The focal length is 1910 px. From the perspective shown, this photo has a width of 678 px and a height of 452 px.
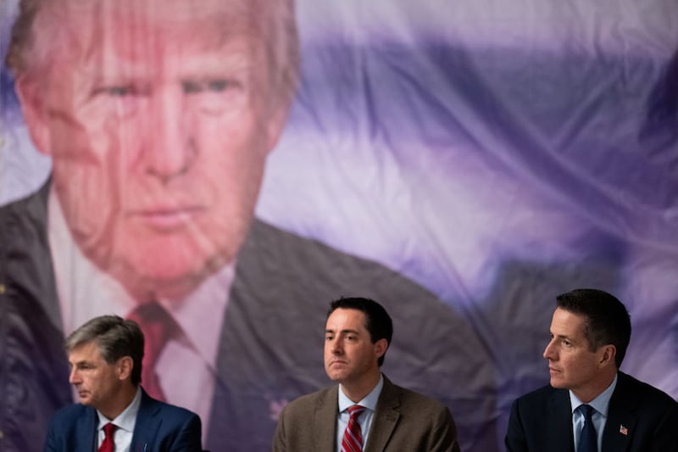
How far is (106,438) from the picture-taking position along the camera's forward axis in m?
6.87

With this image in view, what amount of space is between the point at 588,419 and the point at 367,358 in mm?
916

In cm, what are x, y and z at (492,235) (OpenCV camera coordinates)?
(61, 4, 757)

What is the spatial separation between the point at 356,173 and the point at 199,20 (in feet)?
3.37

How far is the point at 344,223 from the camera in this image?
7.91 m

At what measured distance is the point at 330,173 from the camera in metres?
7.97

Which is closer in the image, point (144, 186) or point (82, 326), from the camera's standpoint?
point (82, 326)

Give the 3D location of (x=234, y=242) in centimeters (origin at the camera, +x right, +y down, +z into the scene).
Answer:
(-45, 7, 819)

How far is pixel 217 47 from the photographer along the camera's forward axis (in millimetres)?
8242

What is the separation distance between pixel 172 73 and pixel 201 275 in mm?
893

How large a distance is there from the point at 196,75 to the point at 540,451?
284 cm

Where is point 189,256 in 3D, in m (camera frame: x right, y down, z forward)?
(-0.65, 0.13, 8.25)

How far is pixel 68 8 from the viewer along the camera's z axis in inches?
337

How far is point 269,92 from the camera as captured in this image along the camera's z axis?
8.13m

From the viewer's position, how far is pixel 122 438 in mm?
6887

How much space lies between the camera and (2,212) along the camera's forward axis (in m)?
8.70

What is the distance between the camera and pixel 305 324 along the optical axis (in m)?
7.99

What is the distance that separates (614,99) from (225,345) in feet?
6.50

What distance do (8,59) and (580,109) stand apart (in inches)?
107
